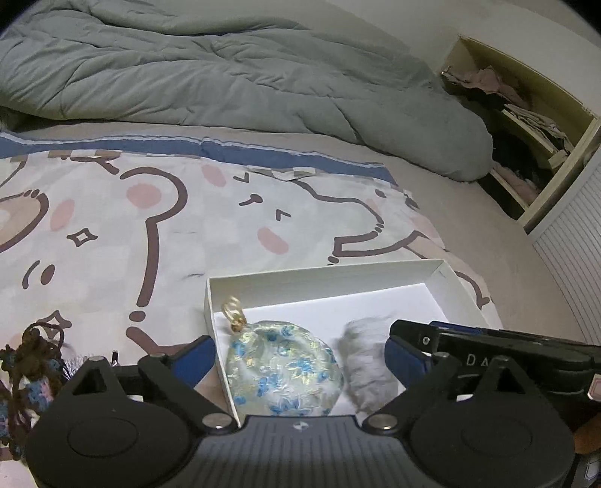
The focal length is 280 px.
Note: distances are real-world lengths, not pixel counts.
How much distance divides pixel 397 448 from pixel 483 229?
32.45 inches

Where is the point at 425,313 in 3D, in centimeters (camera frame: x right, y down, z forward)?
(16.6, 5.2, 34.5)

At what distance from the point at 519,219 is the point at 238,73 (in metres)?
1.073

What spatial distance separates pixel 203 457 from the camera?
0.047m

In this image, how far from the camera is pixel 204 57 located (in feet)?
1.604

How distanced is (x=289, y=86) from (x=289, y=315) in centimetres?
54.1

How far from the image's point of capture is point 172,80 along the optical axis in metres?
0.412

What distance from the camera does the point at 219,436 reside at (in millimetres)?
54

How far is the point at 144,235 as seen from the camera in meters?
0.261

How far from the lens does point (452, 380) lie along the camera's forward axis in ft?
0.256

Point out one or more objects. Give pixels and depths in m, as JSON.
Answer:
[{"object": "grey duvet", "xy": [225, 75], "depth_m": 0.471}, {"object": "bear-print sheet", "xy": [150, 210], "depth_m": 0.283}, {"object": "floral pouch", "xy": [284, 370], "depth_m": 0.201}, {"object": "white box", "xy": [338, 278], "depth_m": 0.284}]

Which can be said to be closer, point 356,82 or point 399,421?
point 399,421

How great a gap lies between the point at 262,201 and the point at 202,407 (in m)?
0.334

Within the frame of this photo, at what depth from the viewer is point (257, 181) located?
39.1 cm

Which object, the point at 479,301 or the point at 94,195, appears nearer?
the point at 94,195

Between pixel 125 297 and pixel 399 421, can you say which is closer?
pixel 399 421

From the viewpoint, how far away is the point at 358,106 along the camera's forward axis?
61.9 cm

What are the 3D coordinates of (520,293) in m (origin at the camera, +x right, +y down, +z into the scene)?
(0.549, 0.047, 0.541)
